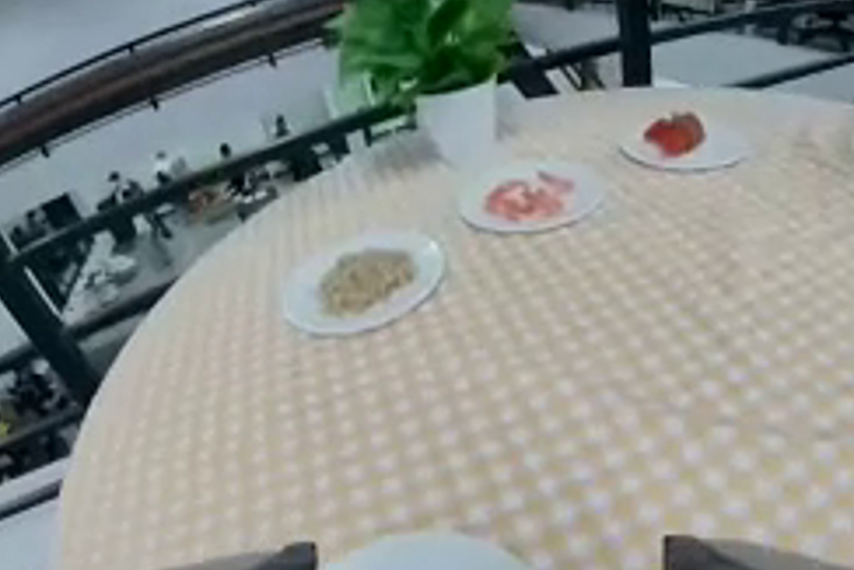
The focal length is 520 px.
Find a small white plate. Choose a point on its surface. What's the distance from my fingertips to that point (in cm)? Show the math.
Where the fingertips would meet: at (521, 530), depth: about 11.0 cm
Small white plate: at (488, 180), depth: about 60.5 cm
Ahead = object depth - fingertip depth = 60.5 - 11.0 = 49.5 cm
Right of the fingertips: about -0.5 cm
Down from the fingertips: about -18.1 cm
Straight-line distance = sqrt(ahead^2 + right^2 + down^2) = sqrt(49.5^2 + (-0.5)^2 + (-18.1)^2) = 52.7 cm
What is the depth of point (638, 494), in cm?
28.0
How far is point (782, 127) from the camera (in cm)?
62.0
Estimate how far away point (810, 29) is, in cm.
315.0
